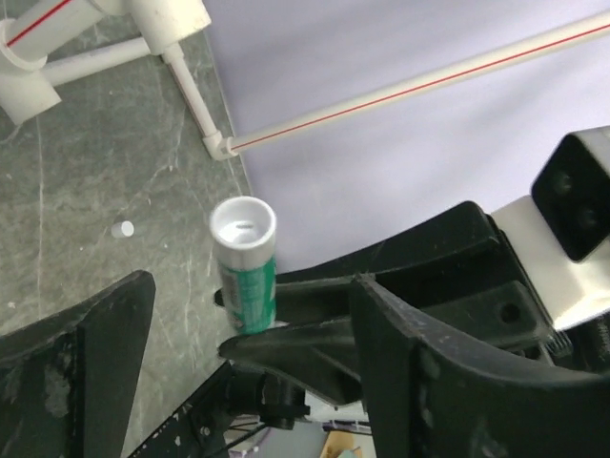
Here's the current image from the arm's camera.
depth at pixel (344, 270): 18 centimeters
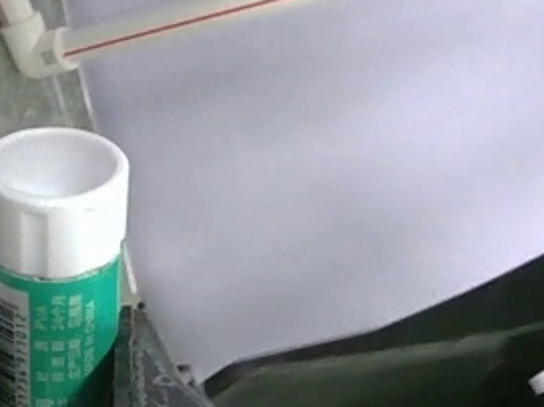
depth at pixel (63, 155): 11 centimeters
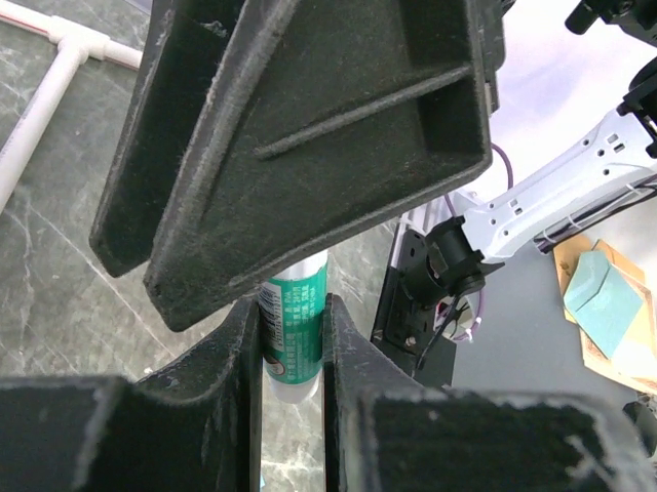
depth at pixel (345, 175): 10 centimeters
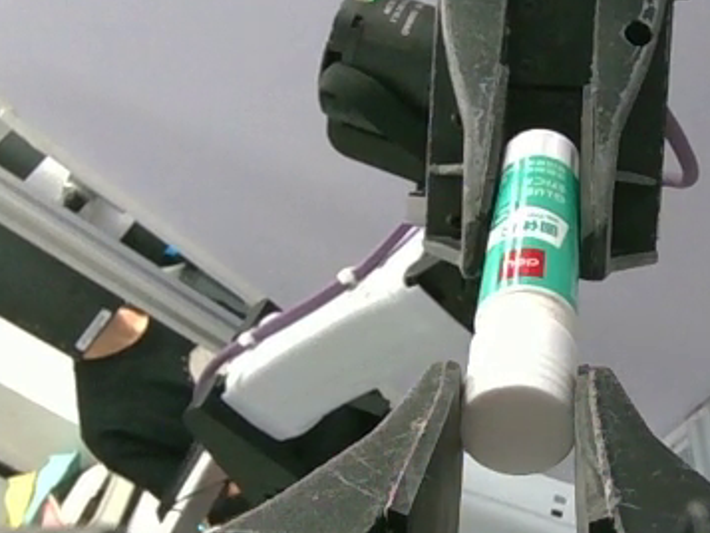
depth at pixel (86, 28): 83 centimeters
